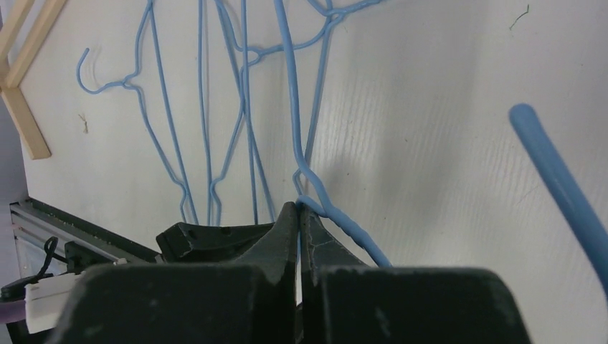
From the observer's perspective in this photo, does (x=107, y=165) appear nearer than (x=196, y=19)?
No

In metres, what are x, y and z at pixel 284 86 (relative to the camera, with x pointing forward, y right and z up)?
(0.302, -0.018, 0.085)

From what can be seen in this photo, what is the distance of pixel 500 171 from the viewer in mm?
234

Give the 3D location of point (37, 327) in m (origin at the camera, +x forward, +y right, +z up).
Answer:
(0.372, -0.319, -0.187)

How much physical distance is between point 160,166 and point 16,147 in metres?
0.445

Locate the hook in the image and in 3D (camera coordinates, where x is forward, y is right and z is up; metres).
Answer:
(552,173), at (0.219, 0.178, 0.000)

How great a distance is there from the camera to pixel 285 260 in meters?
0.079

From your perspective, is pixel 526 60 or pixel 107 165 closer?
pixel 526 60

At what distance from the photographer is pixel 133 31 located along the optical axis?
38.1 cm

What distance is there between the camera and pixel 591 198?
21.3 cm

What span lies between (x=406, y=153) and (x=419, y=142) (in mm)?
13

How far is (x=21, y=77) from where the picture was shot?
20.02 inches

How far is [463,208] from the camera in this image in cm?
25.1

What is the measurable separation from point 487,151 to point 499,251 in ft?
0.267

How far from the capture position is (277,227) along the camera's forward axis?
10.7cm

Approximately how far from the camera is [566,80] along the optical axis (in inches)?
8.13

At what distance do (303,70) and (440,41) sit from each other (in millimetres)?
118

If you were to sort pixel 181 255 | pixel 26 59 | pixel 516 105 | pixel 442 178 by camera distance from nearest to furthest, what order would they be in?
pixel 181 255
pixel 516 105
pixel 442 178
pixel 26 59
